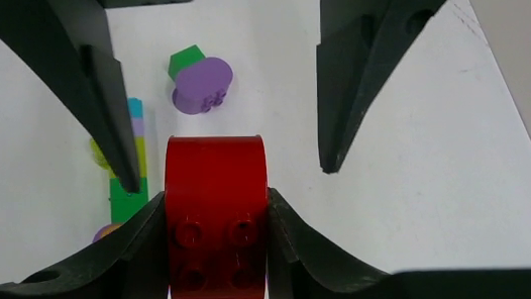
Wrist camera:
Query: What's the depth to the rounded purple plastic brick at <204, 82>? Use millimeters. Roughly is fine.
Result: 397 millimetres.
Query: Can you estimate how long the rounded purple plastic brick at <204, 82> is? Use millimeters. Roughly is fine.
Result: 68 millimetres.
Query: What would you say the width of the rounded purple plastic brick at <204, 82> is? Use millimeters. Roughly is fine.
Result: 46 millimetres.
